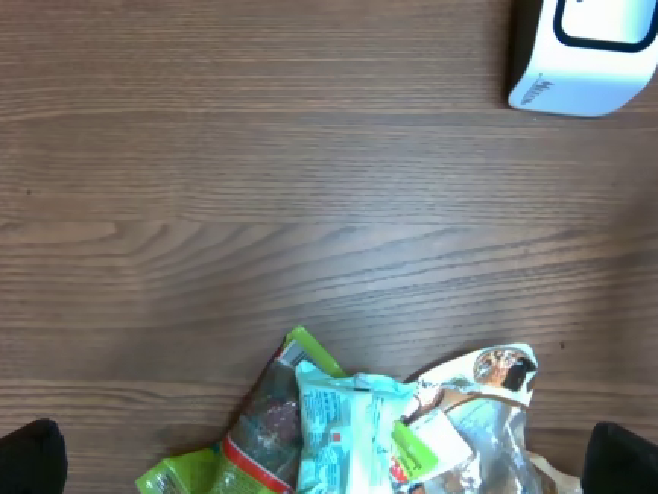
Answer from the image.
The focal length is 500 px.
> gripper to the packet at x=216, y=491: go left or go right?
From what I can see, left.
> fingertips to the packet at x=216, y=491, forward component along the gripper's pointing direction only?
About 16.5 centimetres, forward only.
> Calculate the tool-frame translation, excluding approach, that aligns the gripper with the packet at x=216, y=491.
It's 6.9 centimetres to the left and 20.7 centimetres down in the gripper's frame.
